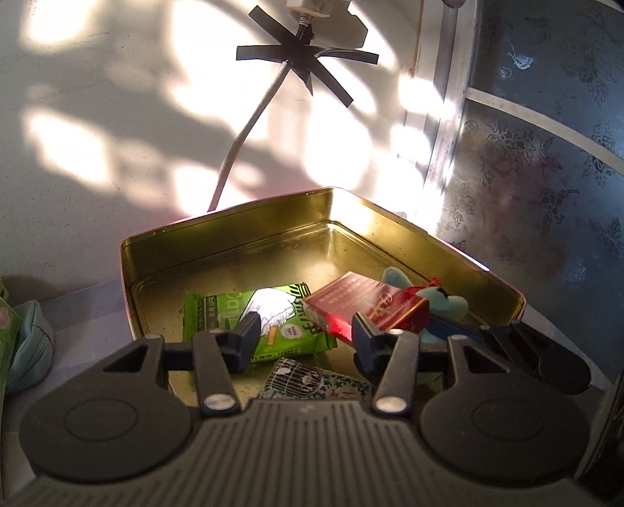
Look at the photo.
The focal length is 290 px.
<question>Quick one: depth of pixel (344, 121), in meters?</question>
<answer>Approximately 0.411 meters</answer>
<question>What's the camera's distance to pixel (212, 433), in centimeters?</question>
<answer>Approximately 5.1 centimeters</answer>
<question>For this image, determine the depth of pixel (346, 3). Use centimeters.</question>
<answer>Approximately 29.2 centimeters</answer>
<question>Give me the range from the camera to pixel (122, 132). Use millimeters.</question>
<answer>Approximately 242 millimeters</answer>
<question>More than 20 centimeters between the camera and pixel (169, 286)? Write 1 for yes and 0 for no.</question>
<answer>1</answer>
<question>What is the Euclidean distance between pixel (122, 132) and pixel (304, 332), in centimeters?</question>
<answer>Approximately 27.0 centimeters</answer>
